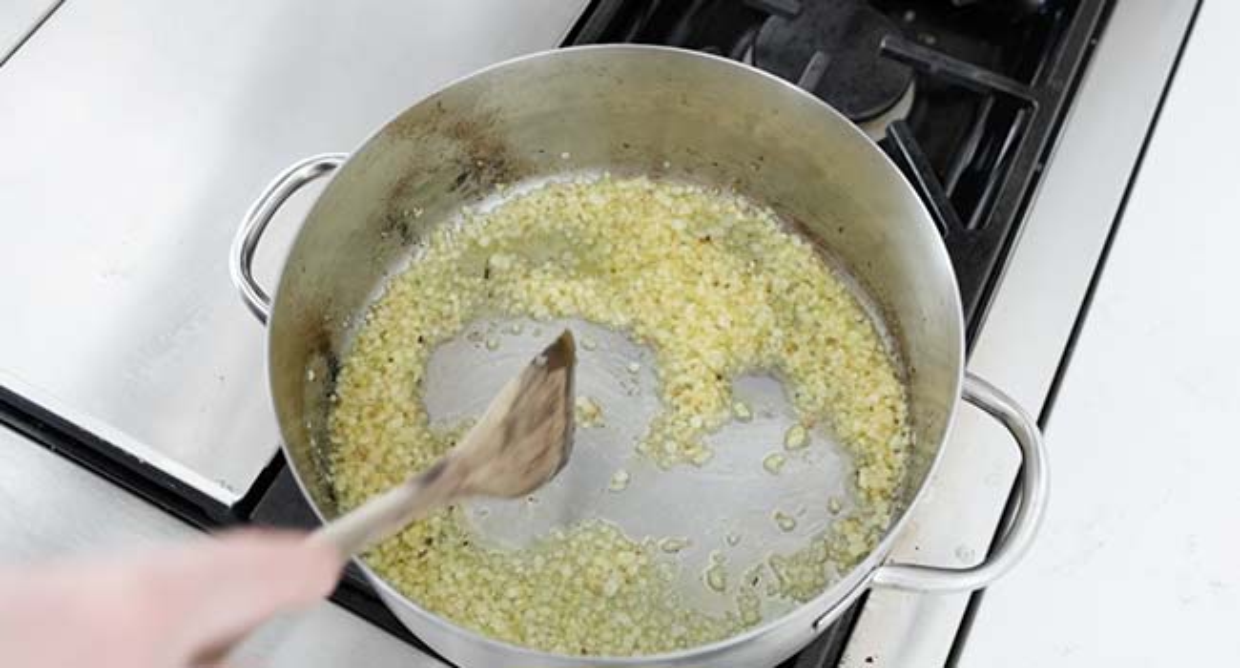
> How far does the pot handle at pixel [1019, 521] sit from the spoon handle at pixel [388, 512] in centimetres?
Approximately 25.5cm
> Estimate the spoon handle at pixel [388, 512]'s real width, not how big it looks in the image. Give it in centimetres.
Approximately 1.3cm
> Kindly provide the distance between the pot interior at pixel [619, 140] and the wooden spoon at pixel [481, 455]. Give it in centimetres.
Approximately 28.4cm
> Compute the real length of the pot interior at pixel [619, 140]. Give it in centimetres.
Approximately 30.9cm
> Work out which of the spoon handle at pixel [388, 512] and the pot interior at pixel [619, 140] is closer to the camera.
The spoon handle
